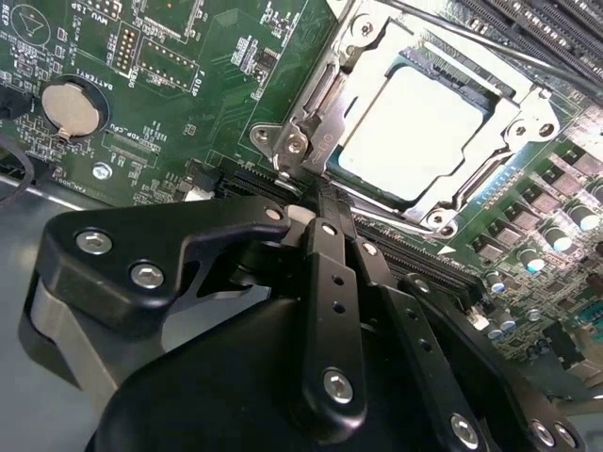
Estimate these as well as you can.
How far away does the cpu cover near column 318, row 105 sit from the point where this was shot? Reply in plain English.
I'd estimate 132 millimeters.
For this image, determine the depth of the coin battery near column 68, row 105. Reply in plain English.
The depth is 134 millimeters.
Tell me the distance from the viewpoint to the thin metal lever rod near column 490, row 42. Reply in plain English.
Around 124 millimeters.
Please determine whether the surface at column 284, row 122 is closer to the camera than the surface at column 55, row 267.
No.
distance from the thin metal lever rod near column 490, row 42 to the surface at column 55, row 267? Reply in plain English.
About 140 millimeters, straight-line.
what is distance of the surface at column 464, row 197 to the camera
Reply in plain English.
Close to 157 millimeters.
